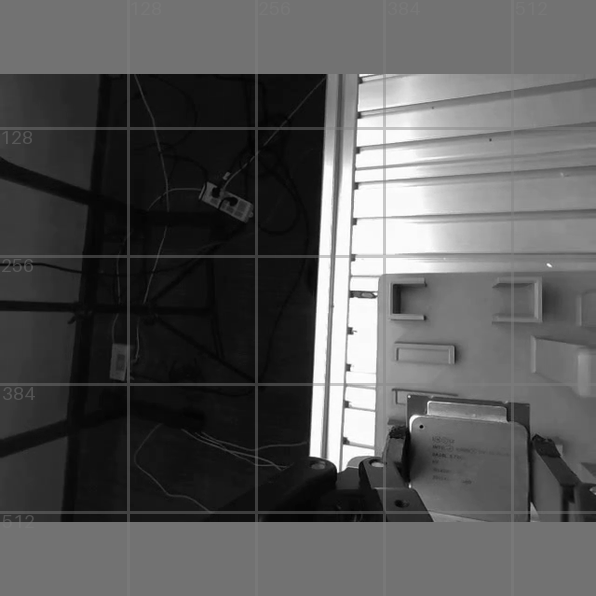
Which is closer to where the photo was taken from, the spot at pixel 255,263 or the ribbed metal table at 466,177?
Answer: the ribbed metal table at 466,177
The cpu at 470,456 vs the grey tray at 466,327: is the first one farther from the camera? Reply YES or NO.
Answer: NO
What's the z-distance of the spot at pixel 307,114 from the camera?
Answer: 129cm
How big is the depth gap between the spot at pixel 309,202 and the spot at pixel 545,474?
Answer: 115cm
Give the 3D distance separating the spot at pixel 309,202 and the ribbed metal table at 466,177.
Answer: 94cm
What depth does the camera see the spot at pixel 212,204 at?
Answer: 141cm
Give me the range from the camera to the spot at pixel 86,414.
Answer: 152cm
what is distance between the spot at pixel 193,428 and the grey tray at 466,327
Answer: 125cm
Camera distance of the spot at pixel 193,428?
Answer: 139cm
